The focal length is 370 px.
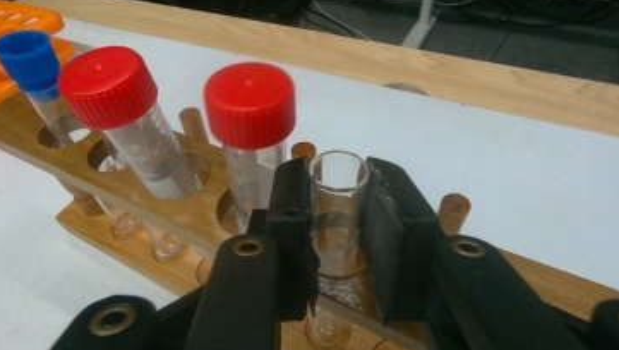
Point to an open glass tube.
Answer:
(340, 215)

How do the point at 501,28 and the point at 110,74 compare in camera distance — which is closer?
the point at 110,74

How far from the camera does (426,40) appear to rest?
5.036 ft

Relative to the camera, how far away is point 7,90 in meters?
0.288

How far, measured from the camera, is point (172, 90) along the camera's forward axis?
12.11 inches

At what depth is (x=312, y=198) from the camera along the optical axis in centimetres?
8.6

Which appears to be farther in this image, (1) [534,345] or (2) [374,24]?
(2) [374,24]

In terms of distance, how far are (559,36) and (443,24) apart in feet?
1.484

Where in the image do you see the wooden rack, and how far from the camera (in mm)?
(194, 211), 117 mm

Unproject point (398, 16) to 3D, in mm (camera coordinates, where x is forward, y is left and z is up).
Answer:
(1690, -404, 721)

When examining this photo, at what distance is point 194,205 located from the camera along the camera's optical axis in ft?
0.389

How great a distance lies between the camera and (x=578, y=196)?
0.719 ft

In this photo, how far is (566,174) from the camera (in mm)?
230

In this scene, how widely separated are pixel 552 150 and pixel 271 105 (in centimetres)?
23.5

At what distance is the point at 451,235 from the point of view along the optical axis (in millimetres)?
73

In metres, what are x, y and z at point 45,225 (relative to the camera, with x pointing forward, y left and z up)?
(0.220, 0.160, -0.031)

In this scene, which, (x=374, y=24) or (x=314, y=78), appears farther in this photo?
(x=374, y=24)

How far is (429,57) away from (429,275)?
32.5 cm

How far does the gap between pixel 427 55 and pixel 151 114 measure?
322 millimetres
